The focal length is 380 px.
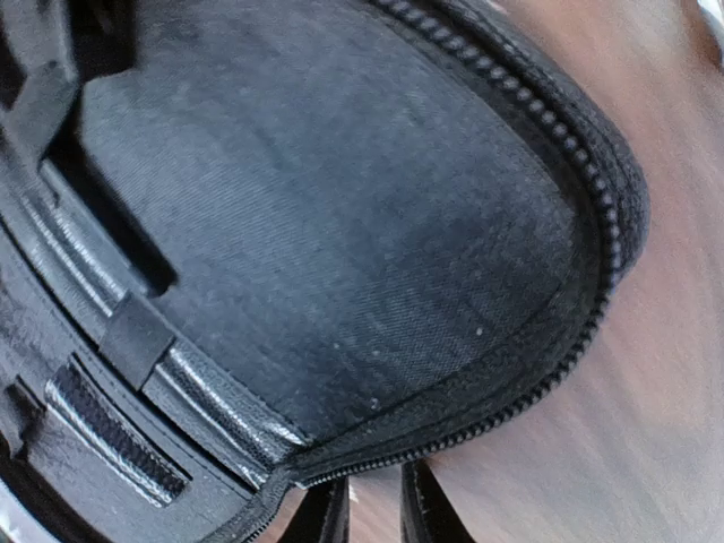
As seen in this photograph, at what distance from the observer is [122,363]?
0.293 ft

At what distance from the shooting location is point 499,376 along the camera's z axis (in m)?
0.069

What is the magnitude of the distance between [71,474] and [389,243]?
16.3 centimetres

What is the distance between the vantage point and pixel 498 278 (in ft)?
0.215

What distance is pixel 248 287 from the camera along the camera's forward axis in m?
0.075

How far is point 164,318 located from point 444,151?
71 mm

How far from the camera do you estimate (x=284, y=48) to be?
59 mm

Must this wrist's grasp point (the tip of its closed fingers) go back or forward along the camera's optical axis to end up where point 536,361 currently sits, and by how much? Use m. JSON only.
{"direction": "back", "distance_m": 0.026}

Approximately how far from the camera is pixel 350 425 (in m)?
0.084

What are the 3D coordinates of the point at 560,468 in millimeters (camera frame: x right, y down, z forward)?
(52, 53, 84)

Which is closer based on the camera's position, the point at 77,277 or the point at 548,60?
the point at 548,60

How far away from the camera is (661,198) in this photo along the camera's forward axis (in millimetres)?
61

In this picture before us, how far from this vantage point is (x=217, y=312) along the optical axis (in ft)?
0.257

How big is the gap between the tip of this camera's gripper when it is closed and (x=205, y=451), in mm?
48

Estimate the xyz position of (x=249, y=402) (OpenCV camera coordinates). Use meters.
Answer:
(-0.029, 0.032, 0.086)

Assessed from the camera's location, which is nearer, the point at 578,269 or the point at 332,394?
the point at 578,269

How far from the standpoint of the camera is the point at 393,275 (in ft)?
0.229

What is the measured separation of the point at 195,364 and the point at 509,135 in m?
0.084

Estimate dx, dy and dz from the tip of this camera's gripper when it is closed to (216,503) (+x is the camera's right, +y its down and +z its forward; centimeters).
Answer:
(-5.1, 2.1, 1.0)

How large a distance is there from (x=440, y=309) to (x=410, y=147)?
0.030 metres

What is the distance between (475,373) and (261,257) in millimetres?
48

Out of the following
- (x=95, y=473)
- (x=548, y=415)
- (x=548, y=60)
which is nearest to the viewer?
(x=548, y=60)

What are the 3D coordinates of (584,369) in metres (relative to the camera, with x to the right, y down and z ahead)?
(0.049, 0.022, 0.075)

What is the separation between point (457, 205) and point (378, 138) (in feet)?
0.057

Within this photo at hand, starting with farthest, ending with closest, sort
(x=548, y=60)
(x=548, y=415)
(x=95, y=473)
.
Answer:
(x=95, y=473) > (x=548, y=415) > (x=548, y=60)

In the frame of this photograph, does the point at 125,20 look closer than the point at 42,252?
Yes

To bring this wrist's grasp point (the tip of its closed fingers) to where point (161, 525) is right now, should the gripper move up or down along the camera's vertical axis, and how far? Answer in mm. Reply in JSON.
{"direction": "down", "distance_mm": 46}
